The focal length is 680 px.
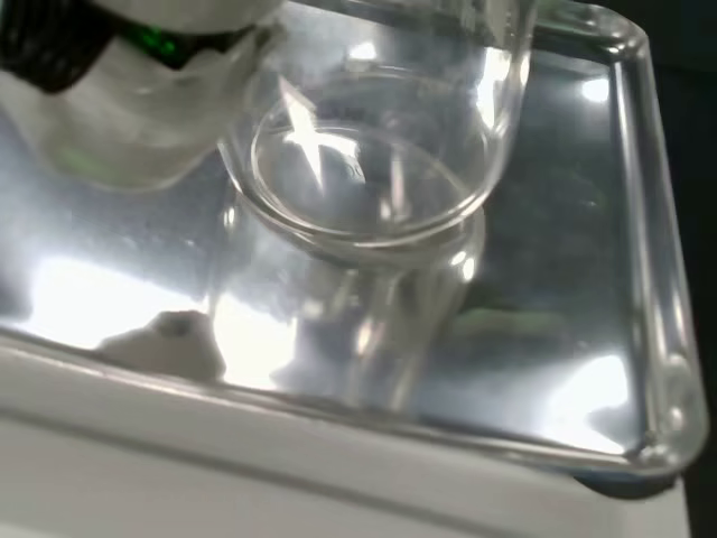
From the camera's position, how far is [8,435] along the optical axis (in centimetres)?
17.6

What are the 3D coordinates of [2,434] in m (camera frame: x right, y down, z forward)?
(-0.091, 0.042, 0.176)

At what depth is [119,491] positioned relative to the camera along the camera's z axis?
0.169m

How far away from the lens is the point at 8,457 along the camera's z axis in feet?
0.564

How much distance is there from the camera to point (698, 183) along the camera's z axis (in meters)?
0.285

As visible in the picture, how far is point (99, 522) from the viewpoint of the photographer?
164 millimetres

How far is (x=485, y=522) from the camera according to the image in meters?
0.174

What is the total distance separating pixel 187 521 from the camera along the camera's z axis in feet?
0.545

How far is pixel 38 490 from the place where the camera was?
6.59 inches

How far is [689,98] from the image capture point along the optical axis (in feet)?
1.086
